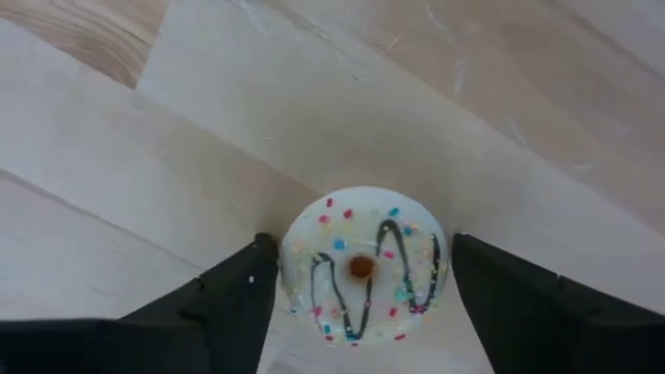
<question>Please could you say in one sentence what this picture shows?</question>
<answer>The picture shows a white, donut-like item with colourful sprinkles between two dark gripper fingers above a light wooden surface.</answer>
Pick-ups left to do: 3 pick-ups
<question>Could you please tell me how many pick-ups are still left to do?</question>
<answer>There are 3 pick-ups left to do.</answer>
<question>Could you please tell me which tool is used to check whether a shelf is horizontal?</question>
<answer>A spirit level</answer>
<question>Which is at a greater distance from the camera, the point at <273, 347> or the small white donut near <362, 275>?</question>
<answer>point at <273, 347></answer>
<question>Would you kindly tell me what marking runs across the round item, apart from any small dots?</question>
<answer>A dark zigzag line</answer>
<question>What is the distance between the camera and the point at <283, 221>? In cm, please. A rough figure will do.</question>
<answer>10</answer>
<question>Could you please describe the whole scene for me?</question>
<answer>A round white item that looks like a decorated donut sits between two dark gripper fingers at the bottom of the view. It has colourful sprinkles, a dark wavy line and a brown spot in the middle. Beneath it is a light wooden surface made of planks.</answer>
